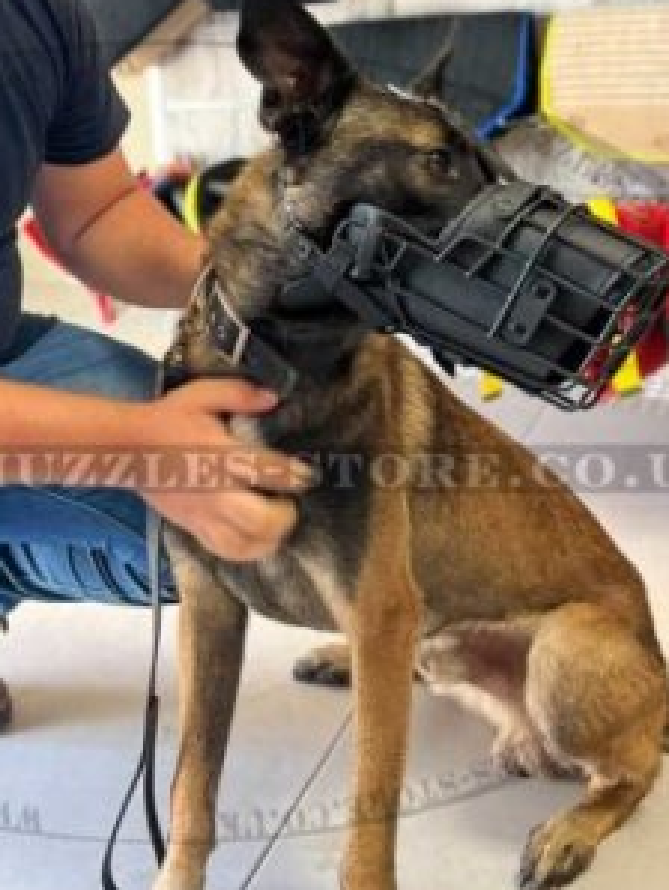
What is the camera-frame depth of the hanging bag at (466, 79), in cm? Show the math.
Opposite edges: (329, 30), (536, 22)
True size across the line of sight ≈ 37.7 cm
Apparent size = sqrt((536 - 329)^2 + (30 - 22)^2) = 207 px
Focal length ≈ 1230 px
Distance from the camera = focal length * true size / apparent size = 1230 * 37.7 / 207 = 224.0 cm
